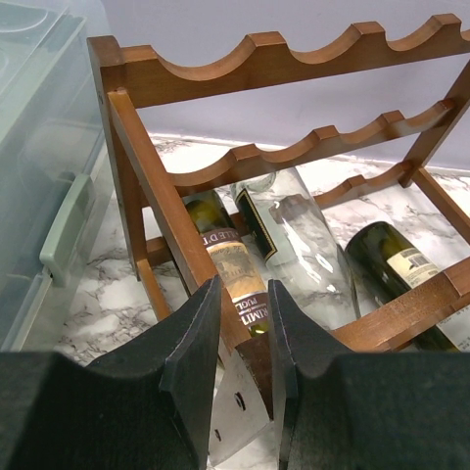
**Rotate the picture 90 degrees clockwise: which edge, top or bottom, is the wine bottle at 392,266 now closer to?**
bottom

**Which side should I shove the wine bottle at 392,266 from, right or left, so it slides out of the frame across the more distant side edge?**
right

